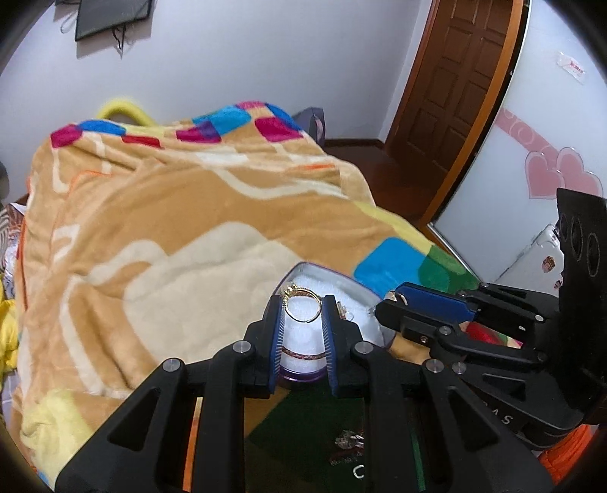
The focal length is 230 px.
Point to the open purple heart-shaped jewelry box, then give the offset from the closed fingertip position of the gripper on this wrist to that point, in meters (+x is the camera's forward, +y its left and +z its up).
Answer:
(333, 282), offset (0.064, -0.025, 0.003)

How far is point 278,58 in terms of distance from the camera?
3.406ft

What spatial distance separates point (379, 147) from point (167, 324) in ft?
7.594

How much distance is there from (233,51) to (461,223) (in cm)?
150.9

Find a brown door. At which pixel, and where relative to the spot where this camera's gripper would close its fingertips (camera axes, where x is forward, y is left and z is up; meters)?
(451, 94), offset (1.079, -1.099, 1.149)

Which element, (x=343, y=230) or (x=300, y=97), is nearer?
(x=343, y=230)

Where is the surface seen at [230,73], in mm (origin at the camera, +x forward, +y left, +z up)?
(979, 405, 938)

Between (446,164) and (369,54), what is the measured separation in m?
1.019

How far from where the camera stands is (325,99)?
1.423 m

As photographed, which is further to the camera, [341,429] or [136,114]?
[136,114]

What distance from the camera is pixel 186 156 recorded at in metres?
0.427

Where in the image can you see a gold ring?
[302,308]

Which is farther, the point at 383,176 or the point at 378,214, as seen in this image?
the point at 383,176

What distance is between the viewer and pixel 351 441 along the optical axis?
0.118 meters

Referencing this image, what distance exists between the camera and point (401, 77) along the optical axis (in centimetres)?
149.4

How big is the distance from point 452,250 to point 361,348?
4.164ft

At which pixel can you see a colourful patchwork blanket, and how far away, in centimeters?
(170, 228), 21.1 centimeters

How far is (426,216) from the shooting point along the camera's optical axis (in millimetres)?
1151

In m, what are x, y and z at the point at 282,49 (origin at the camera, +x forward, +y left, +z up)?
(0.994, 0.123, 1.130)

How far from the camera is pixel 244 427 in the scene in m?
0.119

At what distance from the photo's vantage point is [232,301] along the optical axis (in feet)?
0.631
